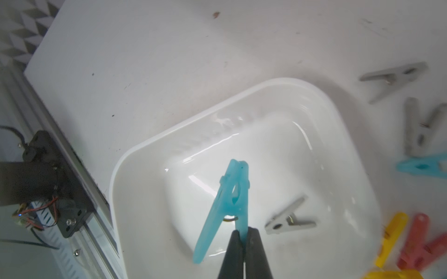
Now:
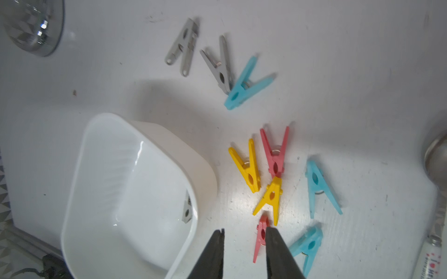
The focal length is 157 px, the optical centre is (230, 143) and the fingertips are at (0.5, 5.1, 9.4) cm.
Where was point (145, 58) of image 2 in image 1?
[333, 51]
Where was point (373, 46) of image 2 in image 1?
out of view
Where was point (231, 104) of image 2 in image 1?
[410, 169]
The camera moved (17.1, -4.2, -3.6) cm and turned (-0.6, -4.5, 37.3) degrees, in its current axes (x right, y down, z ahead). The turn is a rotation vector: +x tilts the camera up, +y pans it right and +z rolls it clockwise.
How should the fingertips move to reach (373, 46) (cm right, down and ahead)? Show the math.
Match in image 1: out of view, so can't triangulate
Depth ~ 13.5 cm
Right of the camera ~ 12.3 cm
Down from the camera ~ -7.9 cm
Offset = (right, down, depth) - fingertips = (12.3, -7.9, 13.5) - (0.5, 5.1, 9.4) = (11.8, -13.0, 4.1) cm
If I closed now, would that point be between the fingertips? no
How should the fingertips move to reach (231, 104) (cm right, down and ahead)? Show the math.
Match in image 1: (410, 169)
Lens distortion: small
Corrected for the turn = (410, 169) rotated by (0.6, 4.5, -37.3) degrees = (417, 40)
Disparity in x = 417 - 231 = 186 px
Pixels from centre = 417 - 230 = 187 px
Depth = (focal length * move right - pixels from centre * move ahead) / disparity = (157 * 17.1 - 187 * (-3.6)) / 186 = (2684.7 - (-673.2)) / 186 = 3357.9 / 186 = 18.1 cm
Right of the camera ~ 0.1 cm
Down from the camera ~ -4.3 cm
Offset = (right, down, depth) - fingertips = (0.1, -4.3, 18.1) - (0.5, 5.1, 9.4) = (-0.4, -9.4, 8.7) cm
If I closed now, would that point be between the fingertips? no
